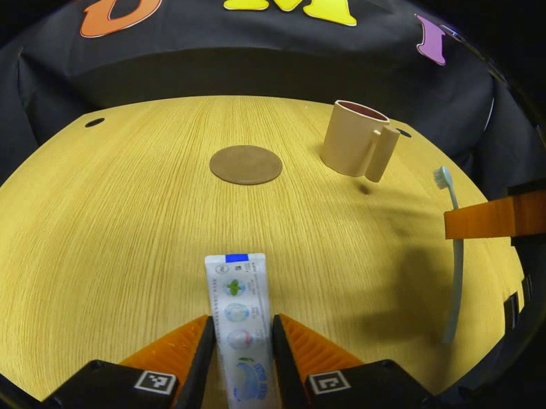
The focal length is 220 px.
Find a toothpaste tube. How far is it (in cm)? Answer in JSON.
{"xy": [235, 271], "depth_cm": 13.3}
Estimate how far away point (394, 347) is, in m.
0.12
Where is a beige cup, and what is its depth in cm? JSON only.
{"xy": [360, 135], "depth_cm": 20.5}
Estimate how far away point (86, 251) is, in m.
0.16
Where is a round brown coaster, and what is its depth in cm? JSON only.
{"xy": [244, 164], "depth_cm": 25.4}
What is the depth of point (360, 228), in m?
0.20
